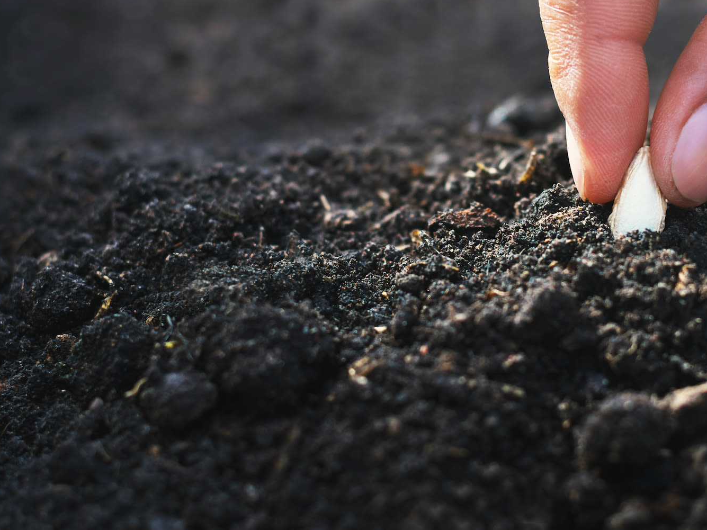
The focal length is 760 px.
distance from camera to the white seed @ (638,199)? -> 118mm.
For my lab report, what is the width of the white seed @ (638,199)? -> 8mm.
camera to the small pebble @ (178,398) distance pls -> 94mm.
